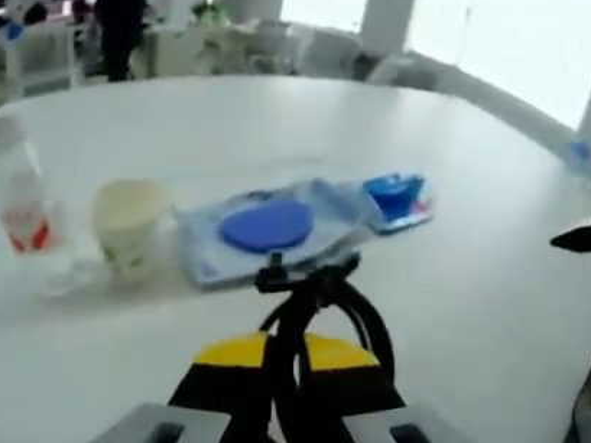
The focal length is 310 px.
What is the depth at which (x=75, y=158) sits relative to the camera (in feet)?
1.320

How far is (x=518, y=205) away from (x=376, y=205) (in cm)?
43.7

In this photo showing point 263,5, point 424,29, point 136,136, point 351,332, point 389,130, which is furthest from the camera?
point 263,5

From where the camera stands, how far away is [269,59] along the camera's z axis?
244.1 centimetres

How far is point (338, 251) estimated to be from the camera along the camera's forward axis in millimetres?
352

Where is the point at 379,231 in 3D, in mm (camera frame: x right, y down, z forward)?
(111, 14, 396)

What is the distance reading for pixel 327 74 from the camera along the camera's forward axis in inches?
91.48

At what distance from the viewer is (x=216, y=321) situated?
250 mm

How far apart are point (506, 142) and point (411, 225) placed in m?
1.023

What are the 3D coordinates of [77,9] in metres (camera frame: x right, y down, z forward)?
(-2.156, -2.084, 1.901)

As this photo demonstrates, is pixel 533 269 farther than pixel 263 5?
No

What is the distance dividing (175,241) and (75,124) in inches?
17.23

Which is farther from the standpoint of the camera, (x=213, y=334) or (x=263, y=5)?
(x=263, y=5)

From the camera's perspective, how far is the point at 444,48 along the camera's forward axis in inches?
82.74

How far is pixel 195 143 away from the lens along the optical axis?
1.647ft

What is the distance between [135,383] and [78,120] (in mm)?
589

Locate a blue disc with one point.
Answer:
[268,227]

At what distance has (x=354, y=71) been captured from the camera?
7.912 feet
